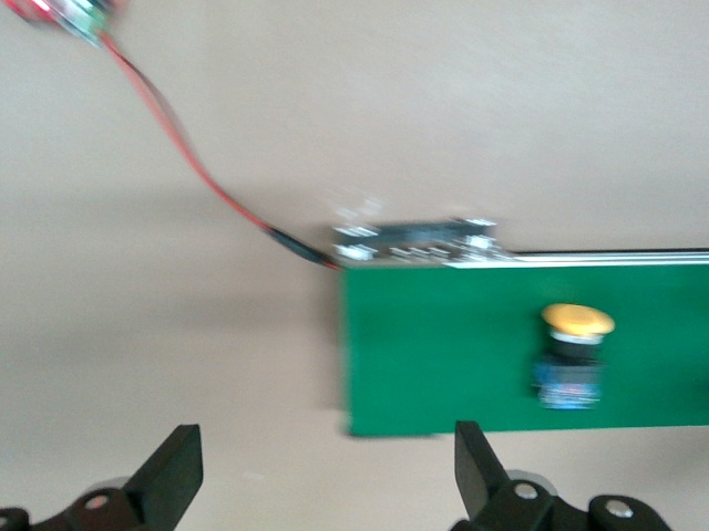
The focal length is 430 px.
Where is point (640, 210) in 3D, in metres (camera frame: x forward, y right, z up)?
(0.383, 0.255, 0.054)

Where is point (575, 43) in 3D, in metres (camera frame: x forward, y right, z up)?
(0.340, 0.174, 0.181)

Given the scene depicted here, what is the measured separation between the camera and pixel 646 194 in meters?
0.379

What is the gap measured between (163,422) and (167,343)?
0.292ft

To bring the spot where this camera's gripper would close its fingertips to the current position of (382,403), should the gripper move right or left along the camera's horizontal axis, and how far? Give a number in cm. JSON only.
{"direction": "right", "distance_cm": 3.1}

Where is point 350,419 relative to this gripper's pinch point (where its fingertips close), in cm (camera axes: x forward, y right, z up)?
(19.5, 0.4, -6.3)

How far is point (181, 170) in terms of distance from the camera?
1.174 ft

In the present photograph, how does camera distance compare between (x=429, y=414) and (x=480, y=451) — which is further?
(x=429, y=414)

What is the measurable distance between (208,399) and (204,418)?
23mm

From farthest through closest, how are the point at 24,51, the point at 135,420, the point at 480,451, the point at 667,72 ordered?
the point at 135,420 > the point at 667,72 > the point at 24,51 > the point at 480,451

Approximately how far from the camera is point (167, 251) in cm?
37.8

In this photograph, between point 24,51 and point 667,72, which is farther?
point 667,72

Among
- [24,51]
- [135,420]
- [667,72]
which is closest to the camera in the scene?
[24,51]

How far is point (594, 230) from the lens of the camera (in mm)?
387

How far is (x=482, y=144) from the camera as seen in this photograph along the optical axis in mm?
361

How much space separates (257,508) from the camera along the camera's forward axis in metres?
0.468

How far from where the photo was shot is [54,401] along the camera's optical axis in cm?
41.8

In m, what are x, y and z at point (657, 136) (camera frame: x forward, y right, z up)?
(0.364, 0.256, 0.115)

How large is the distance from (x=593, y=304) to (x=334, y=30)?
0.292m

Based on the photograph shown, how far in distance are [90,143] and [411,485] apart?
45.4 cm

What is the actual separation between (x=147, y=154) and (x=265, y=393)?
0.244 metres

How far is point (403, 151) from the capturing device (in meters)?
0.360

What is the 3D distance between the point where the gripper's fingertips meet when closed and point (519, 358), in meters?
0.226

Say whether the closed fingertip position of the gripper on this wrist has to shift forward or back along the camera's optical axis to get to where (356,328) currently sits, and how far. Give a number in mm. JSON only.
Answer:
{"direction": "forward", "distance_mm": 171}

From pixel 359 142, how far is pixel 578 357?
24.5 cm

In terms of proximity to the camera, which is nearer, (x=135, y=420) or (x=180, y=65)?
(x=180, y=65)

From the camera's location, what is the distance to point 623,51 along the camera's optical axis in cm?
34.3
